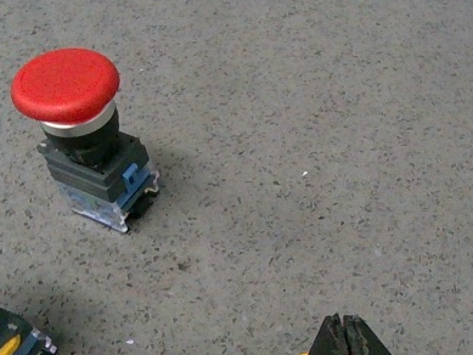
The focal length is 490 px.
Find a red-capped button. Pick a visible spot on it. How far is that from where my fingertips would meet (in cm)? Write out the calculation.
Where the fingertips would meet: pixel (324, 331), depth ≈ 10.0 cm
Red-capped button: pixel (65, 85), depth ≈ 18.4 cm
Ahead = object depth - fingertip depth = 18.4 - 10.0 = 8.4 cm
Right of the fingertips ≈ -9.3 cm
Down from the fingertips ≈ -7.5 cm
Distance = sqrt(ahead^2 + right^2 + down^2) = sqrt(8.4^2 + (-9.3)^2 + (-7.5)^2) = 14.6 cm
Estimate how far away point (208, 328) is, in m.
0.21
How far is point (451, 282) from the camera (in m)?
0.23
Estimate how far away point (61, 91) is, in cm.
18.3
